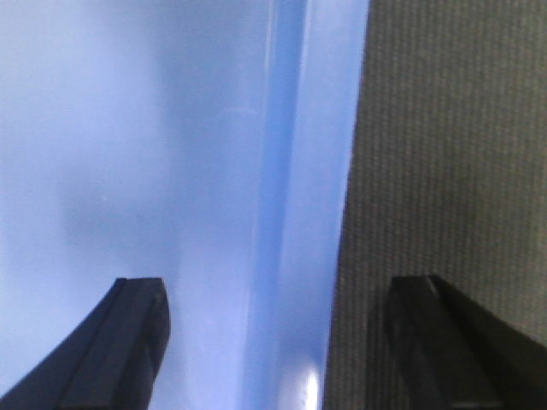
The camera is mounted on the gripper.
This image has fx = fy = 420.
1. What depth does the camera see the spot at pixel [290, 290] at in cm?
Estimated at 10.3 centimeters.
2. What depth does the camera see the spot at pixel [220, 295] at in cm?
Estimated at 13.2 centimeters.
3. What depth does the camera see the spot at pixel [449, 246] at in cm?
Estimated at 12.2 centimeters.
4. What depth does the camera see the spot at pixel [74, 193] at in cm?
Estimated at 13.0 centimeters.
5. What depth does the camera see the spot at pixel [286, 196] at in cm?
Estimated at 9.9 centimeters.
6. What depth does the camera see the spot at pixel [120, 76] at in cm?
Estimated at 12.3 centimeters.
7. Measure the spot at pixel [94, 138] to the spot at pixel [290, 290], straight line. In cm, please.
roughly 7.4 centimeters
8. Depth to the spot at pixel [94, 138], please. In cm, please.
It's about 12.7 centimeters away.
